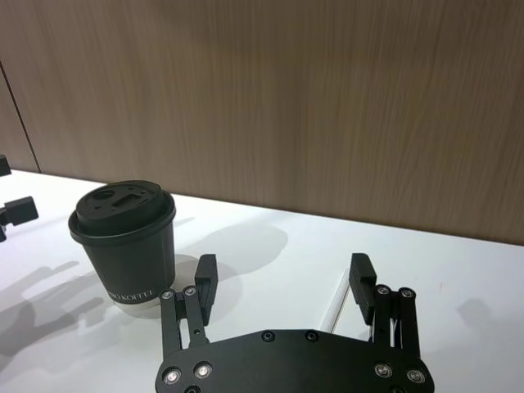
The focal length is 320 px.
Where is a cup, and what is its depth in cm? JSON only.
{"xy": [127, 241], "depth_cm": 25.5}
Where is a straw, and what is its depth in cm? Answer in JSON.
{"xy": [336, 304], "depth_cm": 31.3}
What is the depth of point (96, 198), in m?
0.282
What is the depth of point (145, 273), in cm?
28.5
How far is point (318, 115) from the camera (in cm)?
38.4
